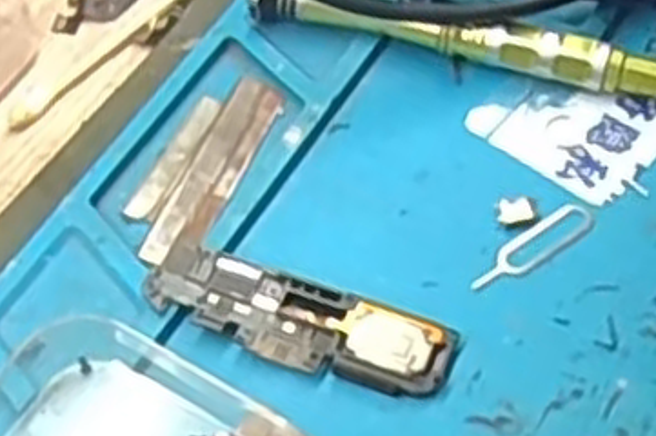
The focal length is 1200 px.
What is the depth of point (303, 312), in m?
0.254
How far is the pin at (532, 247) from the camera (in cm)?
26.5
